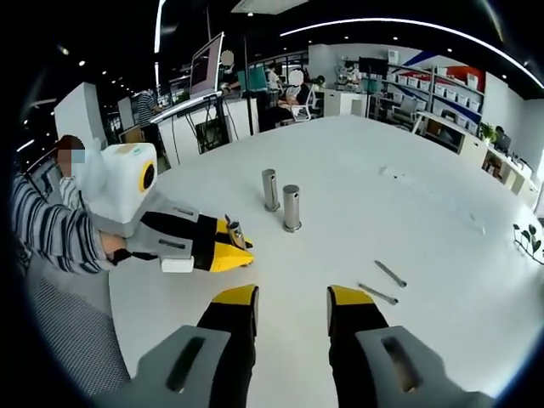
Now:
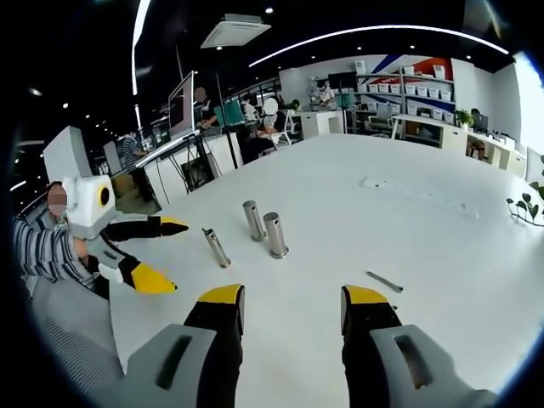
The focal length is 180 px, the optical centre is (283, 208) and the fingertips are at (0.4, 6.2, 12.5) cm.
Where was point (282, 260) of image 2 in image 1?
[294, 234]
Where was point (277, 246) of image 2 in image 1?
[291, 219]
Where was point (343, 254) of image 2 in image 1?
[355, 240]
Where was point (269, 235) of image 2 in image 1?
[286, 208]
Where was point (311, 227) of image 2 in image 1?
[327, 205]
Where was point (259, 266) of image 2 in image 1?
[271, 239]
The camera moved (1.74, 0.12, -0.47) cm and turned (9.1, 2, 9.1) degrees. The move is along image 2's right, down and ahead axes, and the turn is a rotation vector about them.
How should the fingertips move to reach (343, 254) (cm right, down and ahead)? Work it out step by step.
Same point in image 1: (355, 240)
Lens distortion: too large to triangulate
Depth by eye ≈ 23.0 cm
Right of the camera ≈ 8.2 cm
Down from the camera ≈ 6.3 cm
From the fingertips = (right, down, depth) - fingertips = (8.2, 6.3, 23.0) - (0.4, 6.2, 12.5) = (7.8, 0.1, 10.5) cm
Is that point where the fingertips would close? no
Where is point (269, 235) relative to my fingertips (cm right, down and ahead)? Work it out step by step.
Same point in image 1: (286, 208)
Lens distortion: small
Corrected for the turn = (286, 208) rotated by (-9.1, -2, -9.1) degrees = (282, 237)
Parallax in x = 282 - 269 = 13 px
Pixels from centre = 282 - 283 = -1 px
Depth = (focal length × move right - pixels from centre × move ahead) / parallax = (180 × 1.74 - (-1) × (-0.47)) / 13 = (313.2 - 0.47) / 13 = 312.73 / 13 = 24.1 cm
Right of the camera = (x - centre x) × depth / focal length = (269 - 283) × 24.1 / 180 = -1.9 cm
Down from the camera = (y - centre y) × depth / focal length = (235 - 208) × 24.1 / 180 = 3.6 cm
From the fingertips = (right, down, depth) - fingertips = (-1.9, 3.6, 24.1) - (0.4, 6.2, 12.5) = (-2.3, -2.6, 11.6) cm
Is that point where the fingertips would close? no
